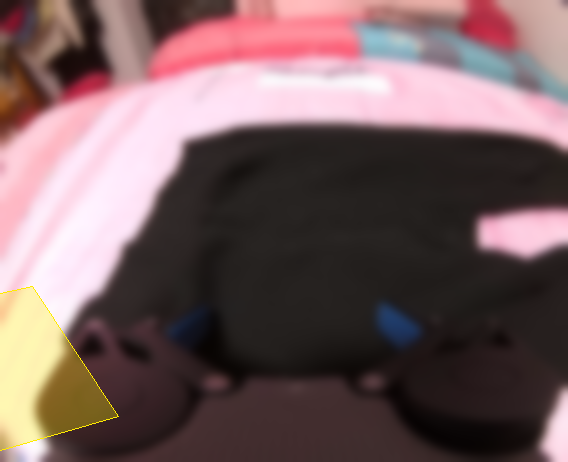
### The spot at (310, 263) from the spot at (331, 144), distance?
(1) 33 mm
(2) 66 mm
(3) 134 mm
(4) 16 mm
(3) 134 mm

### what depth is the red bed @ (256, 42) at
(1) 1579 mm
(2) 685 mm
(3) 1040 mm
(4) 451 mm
(2) 685 mm

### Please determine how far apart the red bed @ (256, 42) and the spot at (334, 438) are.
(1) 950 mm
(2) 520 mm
(1) 950 mm

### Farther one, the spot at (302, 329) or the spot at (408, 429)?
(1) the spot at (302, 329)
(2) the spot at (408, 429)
(1) the spot at (302, 329)

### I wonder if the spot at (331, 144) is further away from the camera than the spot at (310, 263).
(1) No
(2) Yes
(2) Yes

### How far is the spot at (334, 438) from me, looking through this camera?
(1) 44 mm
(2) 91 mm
(1) 44 mm

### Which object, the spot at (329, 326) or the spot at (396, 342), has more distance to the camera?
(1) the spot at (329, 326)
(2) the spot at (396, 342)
(1) the spot at (329, 326)

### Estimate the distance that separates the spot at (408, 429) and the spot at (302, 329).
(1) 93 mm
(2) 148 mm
(1) 93 mm

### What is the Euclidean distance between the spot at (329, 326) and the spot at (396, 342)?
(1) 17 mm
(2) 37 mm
(2) 37 mm

